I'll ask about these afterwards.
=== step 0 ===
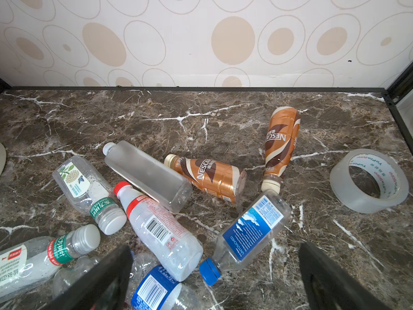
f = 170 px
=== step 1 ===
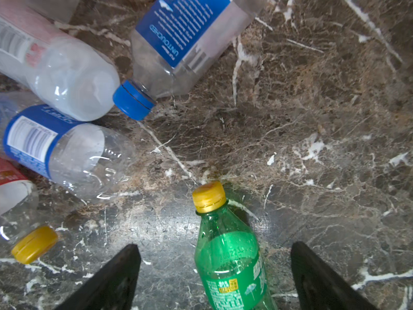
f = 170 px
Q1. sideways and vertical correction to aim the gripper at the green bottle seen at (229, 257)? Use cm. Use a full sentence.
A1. To line the gripper up with the green bottle seen at (229, 257), it should move 1.3 cm to the right and 4.6 cm down.

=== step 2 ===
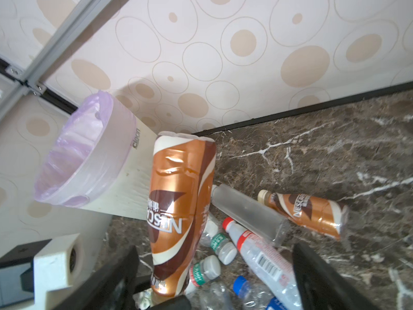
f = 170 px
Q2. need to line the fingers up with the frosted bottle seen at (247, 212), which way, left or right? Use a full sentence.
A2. To bring the tool in line with the frosted bottle seen at (247, 212), nudge it right.

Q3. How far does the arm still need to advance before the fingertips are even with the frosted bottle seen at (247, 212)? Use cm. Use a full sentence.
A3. Counting only the direction the gripper points, the frosted bottle seen at (247, 212) is ahead of the jaw tips by 21.9 cm.

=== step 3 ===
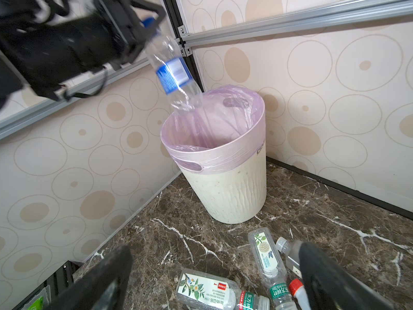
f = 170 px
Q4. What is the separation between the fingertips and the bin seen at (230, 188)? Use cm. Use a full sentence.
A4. Right now, the bin seen at (230, 188) is 31.5 cm from the gripper tips.

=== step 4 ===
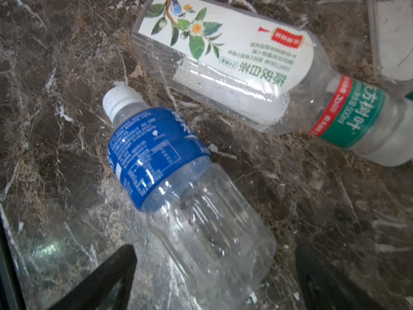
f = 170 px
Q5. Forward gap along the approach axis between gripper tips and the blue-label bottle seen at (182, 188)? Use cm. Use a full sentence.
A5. Along where the gripper points, the separation between its tips and the blue-label bottle seen at (182, 188) is 2.0 cm.

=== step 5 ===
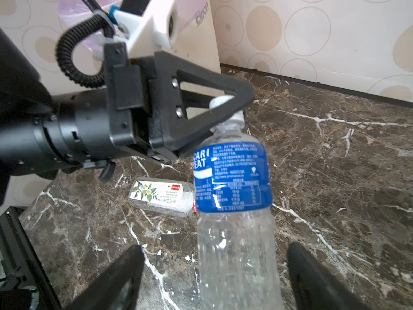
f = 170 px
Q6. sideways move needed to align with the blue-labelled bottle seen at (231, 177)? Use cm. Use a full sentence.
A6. The left/right gap between the gripper fingers and the blue-labelled bottle seen at (231, 177) measures 1.2 cm to the right.

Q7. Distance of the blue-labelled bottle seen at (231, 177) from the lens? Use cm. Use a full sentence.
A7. In camera coordinates, the blue-labelled bottle seen at (231, 177) has a depth of 11.5 cm.

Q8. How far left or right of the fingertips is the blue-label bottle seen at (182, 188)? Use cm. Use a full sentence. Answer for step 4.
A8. The off-center distance of the blue-label bottle seen at (182, 188) from the gripper centerline is 1.8 cm to the left.

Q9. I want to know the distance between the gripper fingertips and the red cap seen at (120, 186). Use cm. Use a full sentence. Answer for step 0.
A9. From the fingertips, the distance to the red cap seen at (120, 186) comes to 29.7 cm.

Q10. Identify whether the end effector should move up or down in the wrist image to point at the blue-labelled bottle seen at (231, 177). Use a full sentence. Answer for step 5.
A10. To face the blue-labelled bottle seen at (231, 177) head-on, the arm should shift in its camera frame up.

